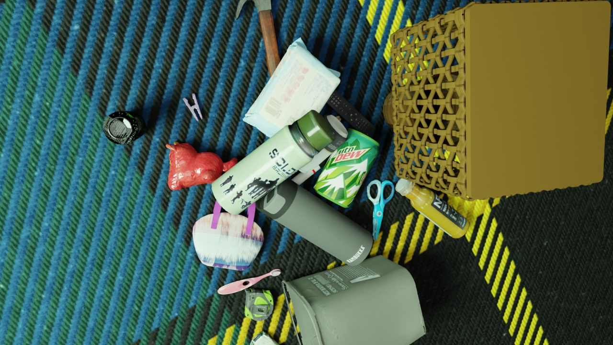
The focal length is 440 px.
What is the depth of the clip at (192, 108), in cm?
83.0
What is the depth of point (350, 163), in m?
0.84
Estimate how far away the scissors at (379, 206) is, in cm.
95.5
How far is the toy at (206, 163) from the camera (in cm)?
81.8
